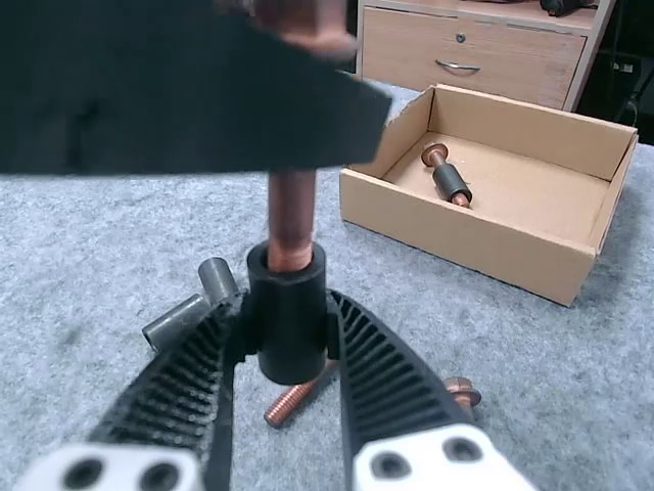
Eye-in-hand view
The Euclidean distance from the surface at (607,456) to the black sleeve near (288,308) measures 17.3 centimetres.
The Euclidean distance from the surface at (358,204) to the surface at (336,455) measures 15.3 centimetres.
The Euclidean distance from the surface at (509,165) to the surface at (625,42) measures 116.2 centimetres.
The Euclidean distance from the surface at (387,288) to the surface at (275,376) measures 15.6 centimetres.
From the lens, the black sleeve near (288,308) is about 11.1 centimetres away.
